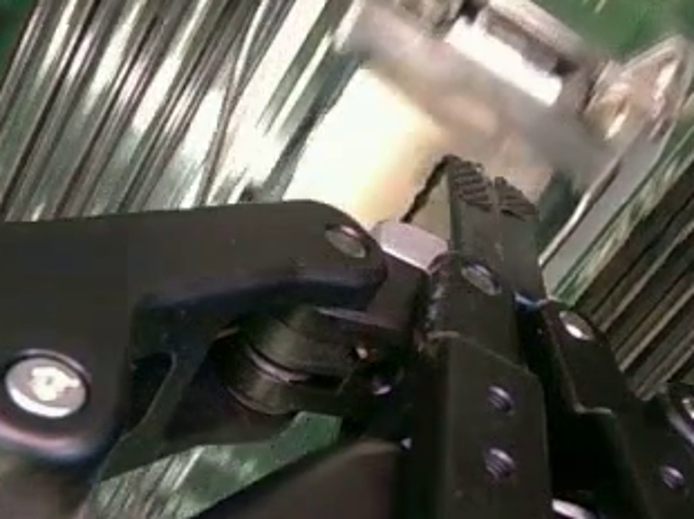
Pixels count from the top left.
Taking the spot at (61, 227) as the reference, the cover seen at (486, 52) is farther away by 7.2 centimeters.
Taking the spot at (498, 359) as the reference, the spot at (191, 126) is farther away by 7.6 centimeters.
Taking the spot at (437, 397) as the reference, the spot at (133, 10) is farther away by 7.7 centimeters.
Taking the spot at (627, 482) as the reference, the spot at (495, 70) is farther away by 7.3 centimeters.
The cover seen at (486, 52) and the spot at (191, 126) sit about 5.8 centimeters from each other.
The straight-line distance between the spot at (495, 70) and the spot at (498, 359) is 7.8 centimeters.
